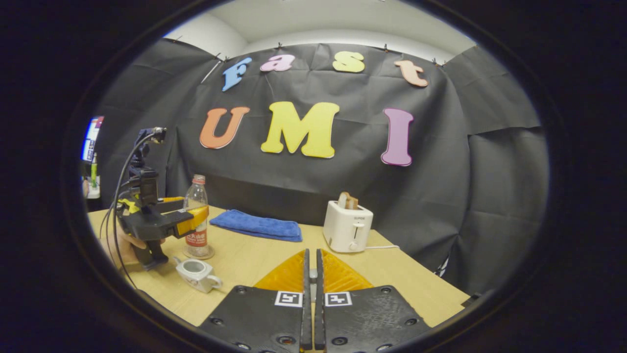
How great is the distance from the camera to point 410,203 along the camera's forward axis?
60.1cm

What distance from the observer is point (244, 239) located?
1.513 feet

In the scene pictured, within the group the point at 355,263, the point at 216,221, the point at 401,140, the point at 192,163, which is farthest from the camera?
the point at 192,163

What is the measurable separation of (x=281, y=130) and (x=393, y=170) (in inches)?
21.89

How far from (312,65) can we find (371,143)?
2.211ft

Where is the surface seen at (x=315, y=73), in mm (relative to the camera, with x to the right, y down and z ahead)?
(5, -703, 723)

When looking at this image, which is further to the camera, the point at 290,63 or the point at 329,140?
the point at 290,63

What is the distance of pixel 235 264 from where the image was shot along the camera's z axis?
307mm

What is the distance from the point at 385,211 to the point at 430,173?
0.29 metres

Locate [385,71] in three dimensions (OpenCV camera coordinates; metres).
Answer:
(0.416, -0.727, 0.650)

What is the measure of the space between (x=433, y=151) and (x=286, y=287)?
77.3 cm

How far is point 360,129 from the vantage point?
2.137 ft

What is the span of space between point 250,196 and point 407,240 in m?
0.78

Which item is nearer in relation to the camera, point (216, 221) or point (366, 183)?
point (216, 221)

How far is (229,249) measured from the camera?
374 mm

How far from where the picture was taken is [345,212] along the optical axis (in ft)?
1.48

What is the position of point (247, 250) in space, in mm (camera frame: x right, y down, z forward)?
(-199, 238, 396)

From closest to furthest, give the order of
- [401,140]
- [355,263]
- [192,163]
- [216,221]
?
[355,263], [216,221], [401,140], [192,163]

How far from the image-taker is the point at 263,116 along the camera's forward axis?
2.426 feet

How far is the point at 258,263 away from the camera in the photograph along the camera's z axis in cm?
34.2

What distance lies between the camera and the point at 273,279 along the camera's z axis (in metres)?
0.08

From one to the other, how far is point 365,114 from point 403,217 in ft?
1.85
